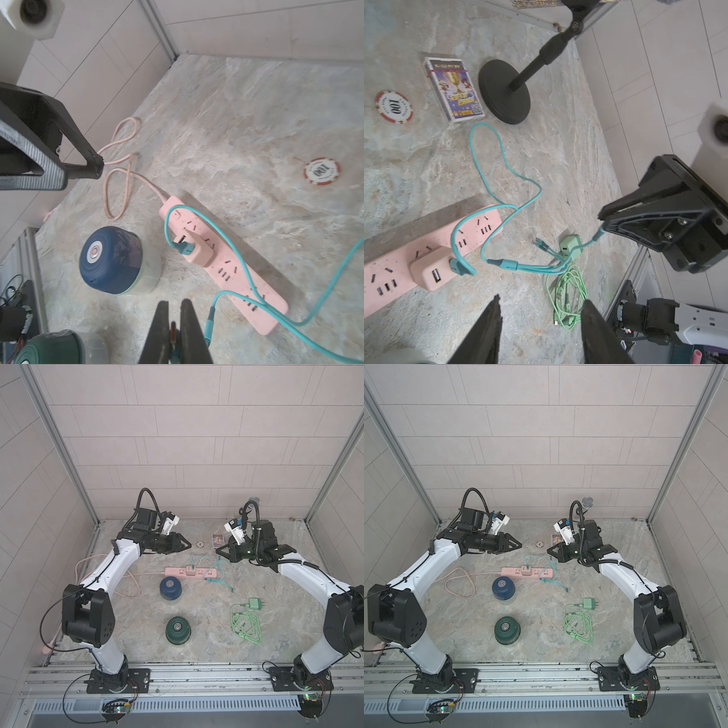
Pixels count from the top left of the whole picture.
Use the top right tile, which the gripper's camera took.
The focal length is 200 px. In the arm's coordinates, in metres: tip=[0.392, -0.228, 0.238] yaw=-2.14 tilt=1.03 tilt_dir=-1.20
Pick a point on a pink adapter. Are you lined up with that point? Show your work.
Pink adapter: at (432, 272)
Where the gripper would land if lowered straight down: (434, 282)
Offset right in the image ≈ -0.004 m
Offset up in the image ≈ 0.008 m
Image right, in the arm's axes = (cos(yaw), sin(yaw)) = (cos(-2.14), sin(-2.14)) = (-0.539, -0.842)
Image up, in the arm's axes = (-sin(yaw), cos(yaw)) = (0.842, -0.539)
Move = offset right × image right + offset up × image up = -0.004 × (-0.539, -0.842) + 0.008 × (0.842, -0.539) = (0.009, -0.001) m
Goal = tip + move = (0.392, -0.228) + (0.009, -0.001) = (0.401, -0.229) m
Length of the move = √(0.009² + (-0.001)²) = 0.009 m
Lined up (within 0.02 m)? 0.009 < 0.02, so yes
